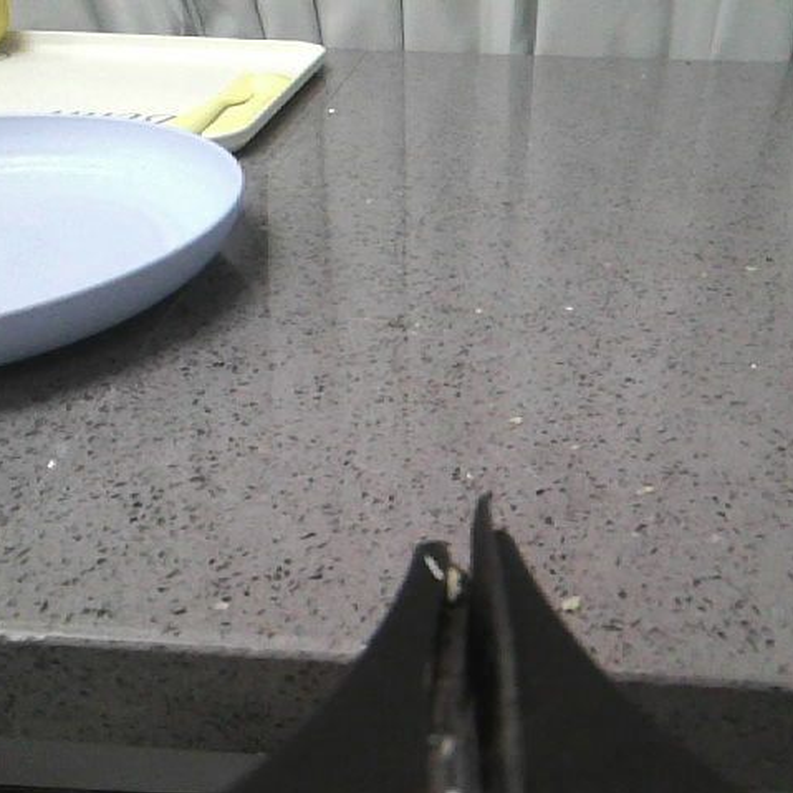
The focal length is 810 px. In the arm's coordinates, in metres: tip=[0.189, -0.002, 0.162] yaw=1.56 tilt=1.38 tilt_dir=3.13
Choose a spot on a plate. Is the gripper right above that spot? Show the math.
Plate: at (68, 222)
Going straight down, the gripper lands: below the image
Gap right in the image ~ -0.172 m
Gap up in the image ~ 0.260 m
Image right, in the arm's axes = (cos(yaw), sin(yaw)) = (cos(1.56), sin(1.56)) = (0.011, 1.000)
Image up, in the arm's axes = (-sin(yaw), cos(yaw)) = (-1.000, 0.011)
Move = gap right * image right + gap up * image up = -0.172 * (0.011, 1.000) + 0.260 * (-1.000, 0.011) = (-0.262, -0.169) m
Goal = tip + move = (0.189, -0.002) + (-0.262, -0.169) = (-0.073, -0.171) m
Length of the move = sqrt((-0.262)**2 + (-0.169)**2) = 0.312 m
Lined up (within 0.02 m)? 0.312 >= 0.02, so no
